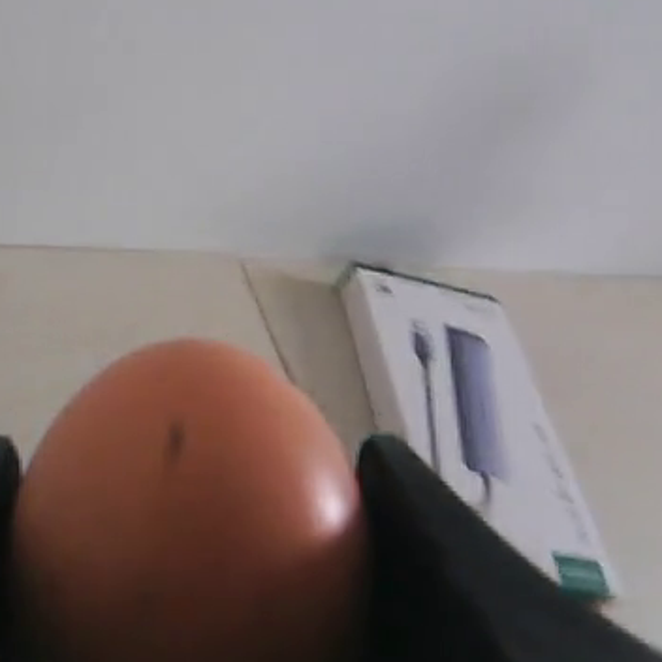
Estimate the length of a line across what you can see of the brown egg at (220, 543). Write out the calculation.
Actual span ~ 3.8 cm
Opposite edges: (12, 543), (365, 543)
Span in pixels = 365 - 12 = 353 px
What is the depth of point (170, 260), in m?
0.551
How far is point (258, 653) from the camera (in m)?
0.088
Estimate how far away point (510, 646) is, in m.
0.074
